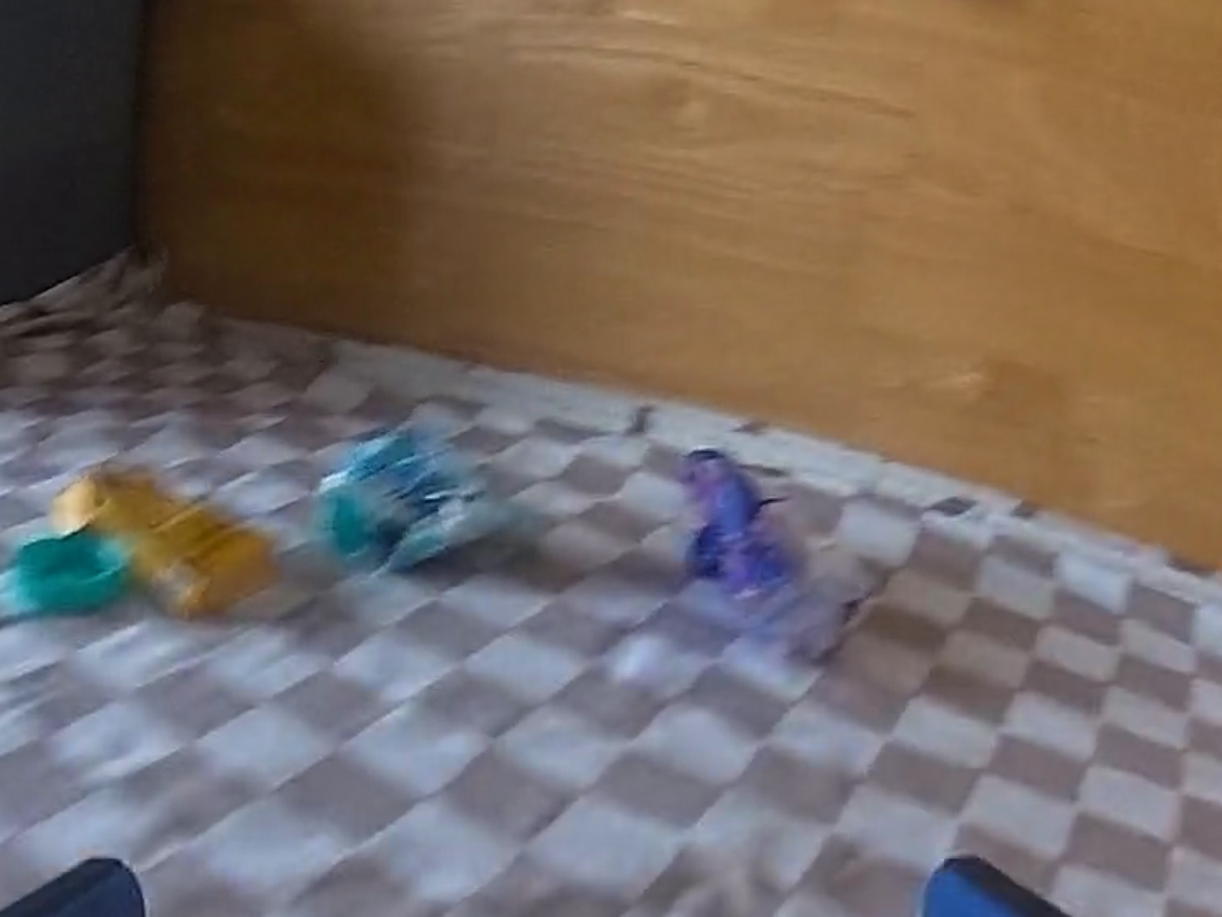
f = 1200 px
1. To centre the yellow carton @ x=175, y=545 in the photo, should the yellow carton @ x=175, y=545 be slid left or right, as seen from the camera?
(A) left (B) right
B
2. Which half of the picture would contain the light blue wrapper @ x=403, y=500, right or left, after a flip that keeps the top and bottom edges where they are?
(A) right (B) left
A
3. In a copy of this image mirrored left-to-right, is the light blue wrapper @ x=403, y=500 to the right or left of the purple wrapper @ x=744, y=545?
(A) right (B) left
A
